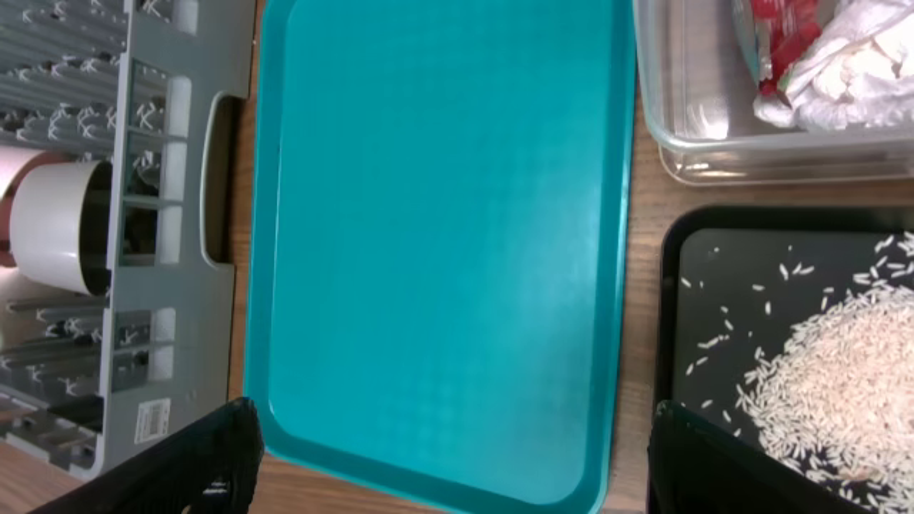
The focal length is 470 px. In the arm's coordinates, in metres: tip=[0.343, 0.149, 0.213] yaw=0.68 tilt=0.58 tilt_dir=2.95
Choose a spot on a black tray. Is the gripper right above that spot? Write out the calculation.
Black tray: at (826, 237)
Where the gripper would land: (588, 312)
Error right in the image ≈ 0.122 m
Error up in the image ≈ 0.046 m
Image right, in the arm's axes = (cos(yaw), sin(yaw)) = (cos(0.68), sin(0.68)) = (0.778, 0.629)
Image up, in the arm's axes = (-sin(yaw), cos(yaw)) = (-0.629, 0.778)
Move = error right * image right + error up * image up = 0.122 * (0.778, 0.629) + 0.046 * (-0.629, 0.778) = (0.066, 0.113) m
New position = tip + move = (0.343, 0.149) + (0.066, 0.113) = (0.409, 0.262) m
Length of the move = sqrt(0.066^2 + 0.113^2) = 0.131 m
Lined up (within 0.02 m)? 0.131 >= 0.02, so no
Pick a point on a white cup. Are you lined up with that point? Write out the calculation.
White cup: at (59, 226)
Where the gripper would land: (588, 312)
Error right in the image ≈ -0.377 m
Error up in the image ≈ 0.057 m
Image right, in the arm's axes = (cos(yaw), sin(yaw)) = (cos(0.68), sin(0.68)) = (0.778, 0.629)
Image up, in the arm's axes = (-sin(yaw), cos(yaw)) = (-0.629, 0.778)
Move = error right * image right + error up * image up = -0.377 * (0.778, 0.629) + 0.057 * (-0.629, 0.778) = (-0.329, -0.193) m
New position = tip + move = (0.343, 0.149) + (-0.329, -0.193) = (0.014, -0.044) m
Length of the move = sqrt((-0.329)^2 + (-0.193)^2) = 0.381 m
Lined up (within 0.02 m)? 0.381 >= 0.02, so no
